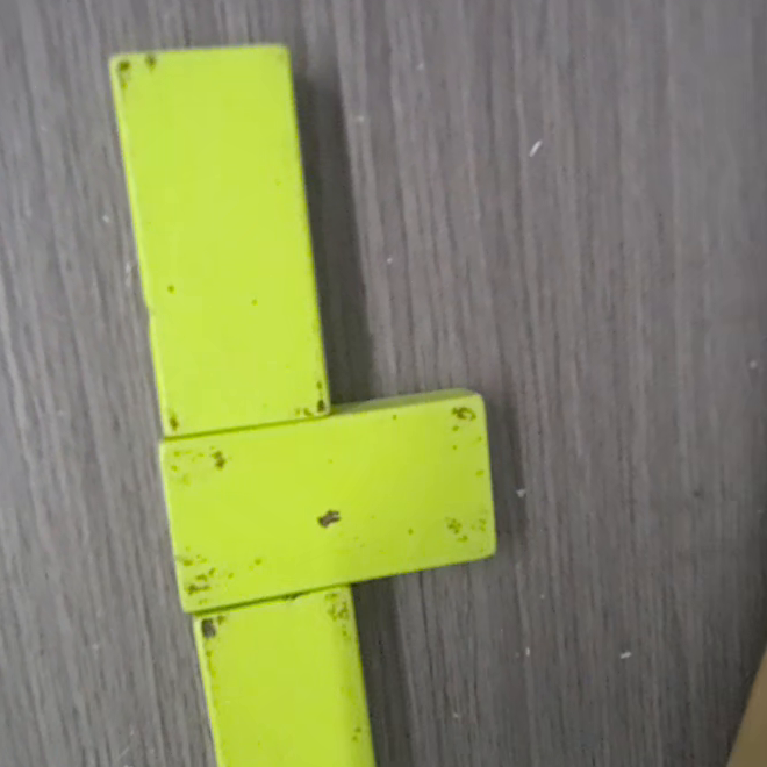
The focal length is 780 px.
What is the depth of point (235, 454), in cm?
13.7
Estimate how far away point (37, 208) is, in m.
0.140
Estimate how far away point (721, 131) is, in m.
0.161
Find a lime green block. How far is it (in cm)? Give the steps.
Location: (207, 105)
Edges: (136, 247), (308, 226)
Size in the image = sqrt((308 - 136)^2 + (247 - 226)^2) = 173 px
True size: about 2.9 cm
Depth = focal length * true size / size in the image = 780 * 2.9 / 173 = 13.1 cm
